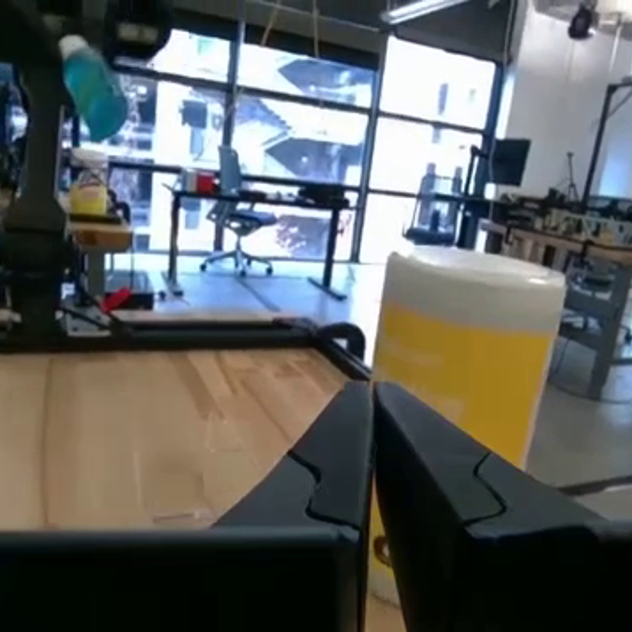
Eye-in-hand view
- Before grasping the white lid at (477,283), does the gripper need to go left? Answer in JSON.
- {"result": false}
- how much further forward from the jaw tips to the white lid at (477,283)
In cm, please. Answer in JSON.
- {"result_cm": 20}
